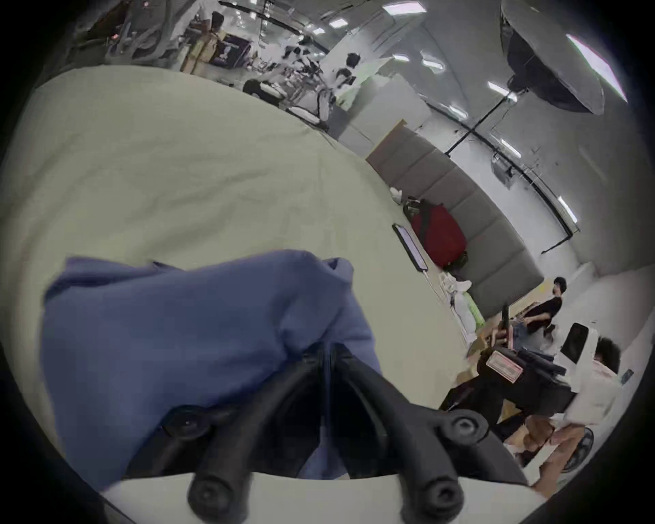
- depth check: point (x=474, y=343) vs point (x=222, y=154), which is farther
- point (x=474, y=343)
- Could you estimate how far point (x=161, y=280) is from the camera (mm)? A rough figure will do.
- 88 mm
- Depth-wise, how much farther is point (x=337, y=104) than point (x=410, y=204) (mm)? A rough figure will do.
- 1796 mm
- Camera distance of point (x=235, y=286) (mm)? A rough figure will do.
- 110 mm
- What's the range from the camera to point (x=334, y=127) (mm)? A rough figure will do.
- 2890 mm
